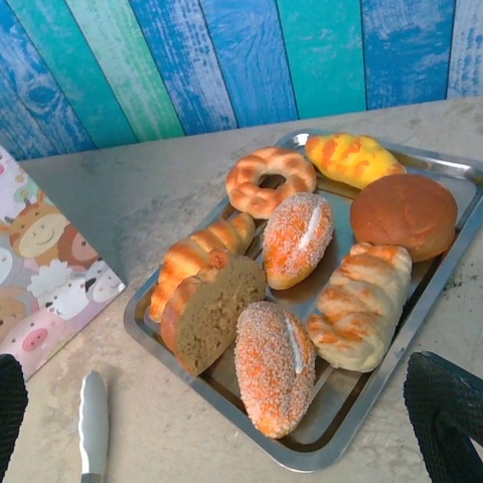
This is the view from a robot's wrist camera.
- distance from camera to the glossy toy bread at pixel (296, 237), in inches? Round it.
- 14 inches
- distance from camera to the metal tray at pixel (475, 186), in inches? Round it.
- 15 inches
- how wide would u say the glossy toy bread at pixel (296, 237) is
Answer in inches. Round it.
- 2 inches
